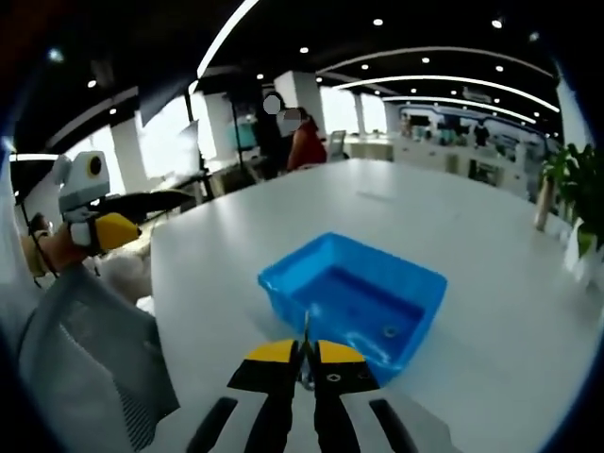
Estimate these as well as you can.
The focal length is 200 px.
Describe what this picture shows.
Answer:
A gripper with black and yellow fingers reaches toward a blue plastic bin on a white table in an office, with people and desks in the background.
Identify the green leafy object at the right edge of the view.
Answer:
It is a plant.
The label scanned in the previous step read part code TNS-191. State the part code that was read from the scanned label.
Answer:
TNS-191
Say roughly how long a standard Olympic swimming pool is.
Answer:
An Olympic swimming pool is 50 metres long.
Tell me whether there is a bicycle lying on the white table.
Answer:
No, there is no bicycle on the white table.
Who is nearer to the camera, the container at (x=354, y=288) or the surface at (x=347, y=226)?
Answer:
The container at (x=354, y=288) is in front.
